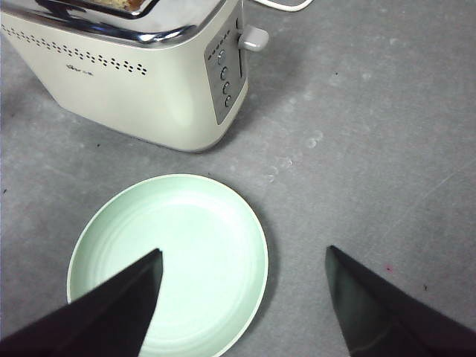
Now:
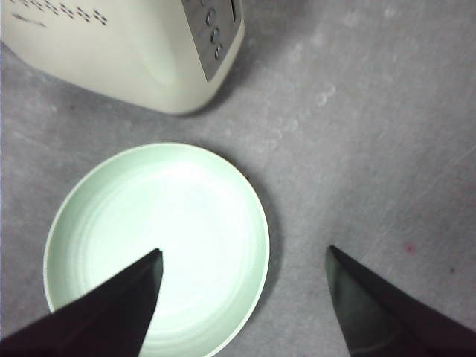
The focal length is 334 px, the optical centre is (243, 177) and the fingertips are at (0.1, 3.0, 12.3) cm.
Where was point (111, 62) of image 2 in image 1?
[141, 105]
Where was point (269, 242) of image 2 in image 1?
[268, 259]
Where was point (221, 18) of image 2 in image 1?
[231, 75]
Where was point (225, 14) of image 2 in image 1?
[235, 72]
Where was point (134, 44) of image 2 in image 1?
[164, 90]
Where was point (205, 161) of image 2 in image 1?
[213, 190]
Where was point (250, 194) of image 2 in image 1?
[251, 218]
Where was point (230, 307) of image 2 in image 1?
[232, 319]
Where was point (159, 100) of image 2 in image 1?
[176, 139]
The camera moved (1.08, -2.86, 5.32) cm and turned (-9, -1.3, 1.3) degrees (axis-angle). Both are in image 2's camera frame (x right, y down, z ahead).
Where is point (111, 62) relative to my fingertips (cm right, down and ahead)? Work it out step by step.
In image 1: (141, 105)
Lens distortion: small
Without the rotation = (141, 105) rotated by (9, 1.3, -1.3) degrees = (142, 51)
Parallax in x = 142 - 111 = 31 px
Pixels from centre = 142 - 243 = -101 px
Depth = (focal length · move right - pixels from centre · move ahead) / parallax = (334 · 1.08 - (-101) · 5.32) / 31 = (360.72 - (-537.32)) / 31 = 898.04 / 31 = 29.0 cm
Right of the camera = (x - centre x) · depth / focal length = (111 - 243) · 29.0 / 334 = -11.5 cm
Down from the camera = (y - centre y) · depth / focal length = (62 - 177) · 29.0 / 334 = -10.0 cm
Offset = (right, down, depth) - fingertips = (-11.5, -10.0, 29.0) - (0.1, 3.0, 12.3) = (-11.6, -13.0, 16.7) cm
Between the fingers? no
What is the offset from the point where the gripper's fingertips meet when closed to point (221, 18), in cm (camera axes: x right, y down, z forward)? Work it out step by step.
In image 1: (231, 75)
Lens distortion: small
Without the rotation = (231, 75) rotated by (9, 1.3, -1.3) degrees = (235, 15)
Parallax in x = 235 - 221 = 14 px
Pixels from centre = 235 - 243 = -8 px
Depth = (focal length · move right - pixels from centre · move ahead) / parallax = (334 · 1.08 - (-8) · 5.32) / 14 = (360.72 - (-42.56)) / 14 = 403.28 / 14 = 28.8 cm
Right of the camera ≈ -1.9 cm
Down from the camera ≈ -13.6 cm
Offset = (right, down, depth) - fingertips = (-1.9, -13.6, 28.8) - (0.1, 3.0, 12.3) = (-2.0, -16.6, 16.5) cm
Between the fingers? no
